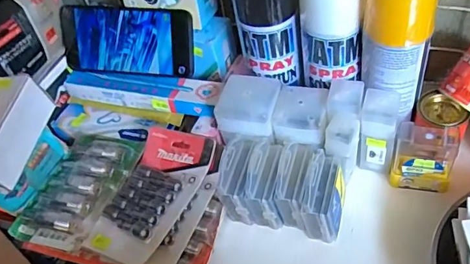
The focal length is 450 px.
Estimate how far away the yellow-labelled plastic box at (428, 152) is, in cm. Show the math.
Opposite edges: (430, 127), (418, 189)
True size ≈ 6.7 cm
Apparent size = sqrt((430 - 418)^2 + (189 - 127)^2) = 63 px
Distance = focal length * true size / apparent size = 450 * 6.7 / 63 = 47.9 cm
